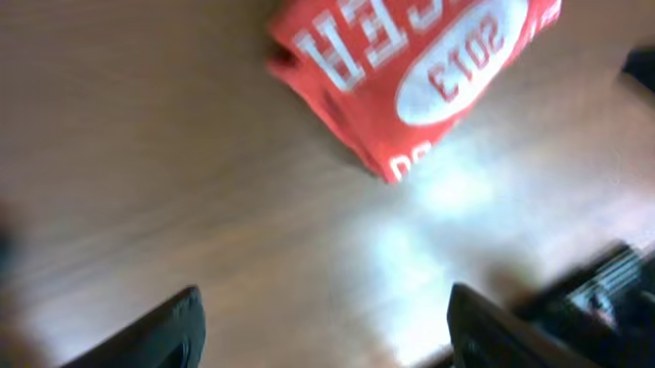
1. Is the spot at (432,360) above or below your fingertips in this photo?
below
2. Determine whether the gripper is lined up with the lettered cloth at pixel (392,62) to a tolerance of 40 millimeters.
no
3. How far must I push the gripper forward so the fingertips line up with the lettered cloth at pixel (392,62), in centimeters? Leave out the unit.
21.0
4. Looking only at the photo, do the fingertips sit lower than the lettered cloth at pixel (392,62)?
yes
